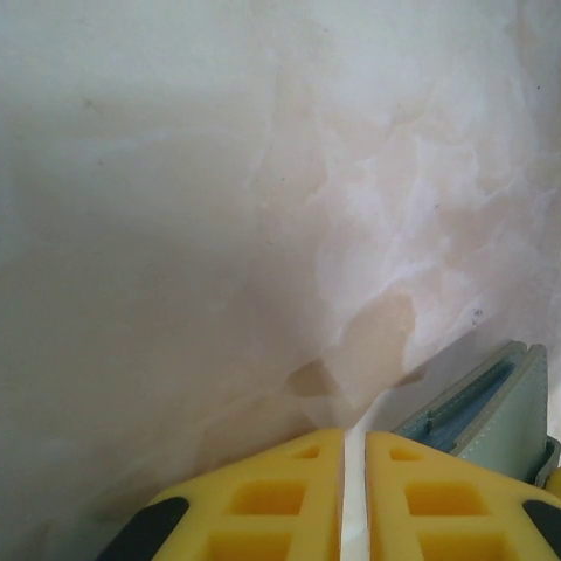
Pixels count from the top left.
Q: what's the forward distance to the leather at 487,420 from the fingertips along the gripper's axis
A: 1.9 centimetres
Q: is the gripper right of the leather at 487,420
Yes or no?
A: no
